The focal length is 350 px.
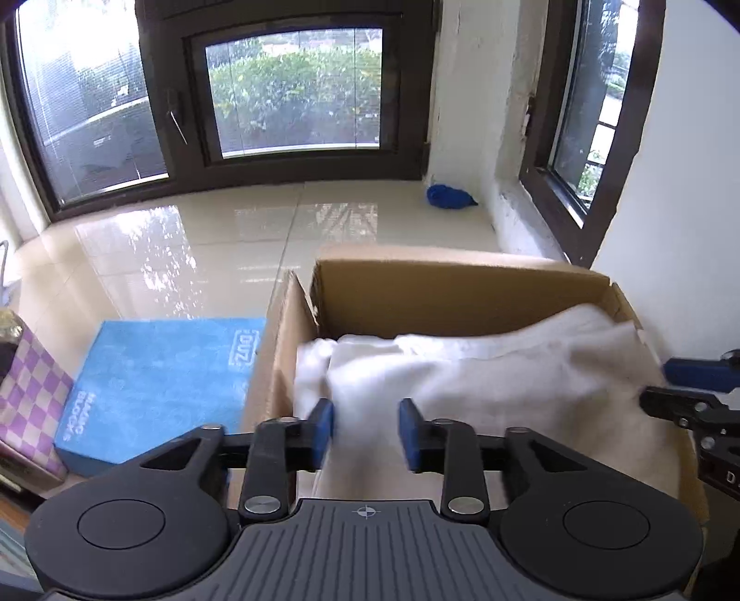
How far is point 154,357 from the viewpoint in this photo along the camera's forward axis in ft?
1.37

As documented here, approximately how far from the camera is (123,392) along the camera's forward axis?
374 mm

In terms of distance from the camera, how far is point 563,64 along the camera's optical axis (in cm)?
45.9

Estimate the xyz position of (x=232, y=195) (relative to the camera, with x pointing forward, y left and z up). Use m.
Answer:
(0.934, 0.397, 0.366)

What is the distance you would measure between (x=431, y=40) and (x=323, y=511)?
39.19 inches

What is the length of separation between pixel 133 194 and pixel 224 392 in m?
1.06

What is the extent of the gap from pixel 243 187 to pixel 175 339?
0.70m

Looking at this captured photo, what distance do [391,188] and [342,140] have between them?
215 millimetres

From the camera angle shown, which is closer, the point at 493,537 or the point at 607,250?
the point at 493,537

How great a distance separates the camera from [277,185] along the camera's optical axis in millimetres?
964

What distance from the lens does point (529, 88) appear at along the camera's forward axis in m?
0.57

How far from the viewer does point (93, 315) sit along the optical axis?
0.59 metres

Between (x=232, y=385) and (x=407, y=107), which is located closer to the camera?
(x=232, y=385)

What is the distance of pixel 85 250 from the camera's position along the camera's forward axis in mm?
793

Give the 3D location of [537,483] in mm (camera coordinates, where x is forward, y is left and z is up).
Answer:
(63, -38, -37)

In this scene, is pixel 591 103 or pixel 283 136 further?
pixel 283 136

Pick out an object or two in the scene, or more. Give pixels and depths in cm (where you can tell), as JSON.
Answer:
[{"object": "white garment", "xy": [485, 384]}, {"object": "purple checked bag", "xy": [27, 397]}, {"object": "open cardboard box", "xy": [440, 286], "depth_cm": 30.8}, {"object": "blue flat box", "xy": [157, 384], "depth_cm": 38.9}]

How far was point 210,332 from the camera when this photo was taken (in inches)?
17.88
